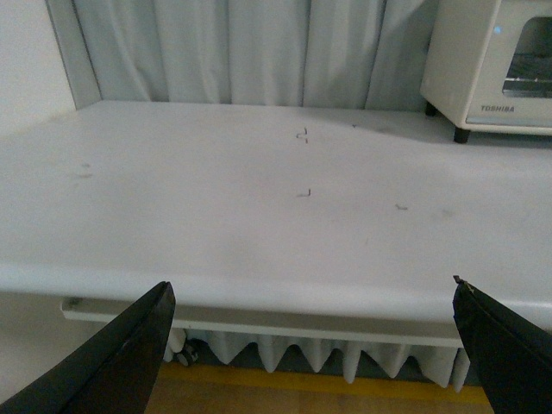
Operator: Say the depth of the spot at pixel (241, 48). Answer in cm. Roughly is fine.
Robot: 62 centimeters.
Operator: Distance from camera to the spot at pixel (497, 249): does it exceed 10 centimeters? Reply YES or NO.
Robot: YES.
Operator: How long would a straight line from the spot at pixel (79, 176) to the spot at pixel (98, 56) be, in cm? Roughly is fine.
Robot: 34 centimeters.
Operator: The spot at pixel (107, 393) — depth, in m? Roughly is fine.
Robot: 0.07 meters.
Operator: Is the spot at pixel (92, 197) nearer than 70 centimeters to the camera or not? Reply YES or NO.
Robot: YES.
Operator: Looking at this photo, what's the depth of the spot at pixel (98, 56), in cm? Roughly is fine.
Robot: 64 centimeters.
